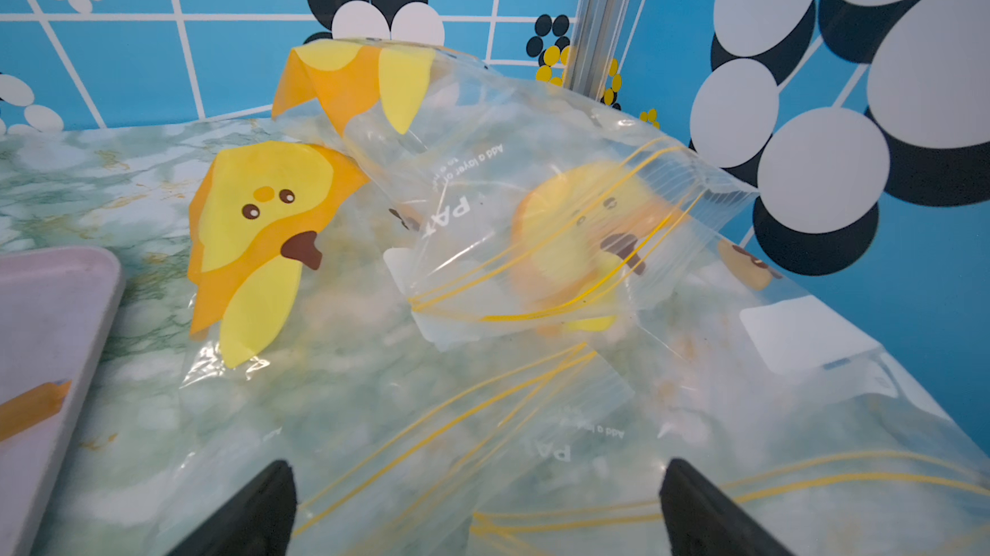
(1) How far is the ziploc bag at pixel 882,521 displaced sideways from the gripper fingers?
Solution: right: 18.1 centimetres
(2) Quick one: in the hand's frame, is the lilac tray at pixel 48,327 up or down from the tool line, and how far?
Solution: down: 2.1 centimetres
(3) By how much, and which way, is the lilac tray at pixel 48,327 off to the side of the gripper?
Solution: left: 20.9 centimetres
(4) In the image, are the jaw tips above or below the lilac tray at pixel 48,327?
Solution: below
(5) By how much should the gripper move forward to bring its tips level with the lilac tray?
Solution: 9.0 centimetres
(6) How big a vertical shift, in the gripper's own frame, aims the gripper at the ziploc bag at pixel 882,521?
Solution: down: 8.1 centimetres
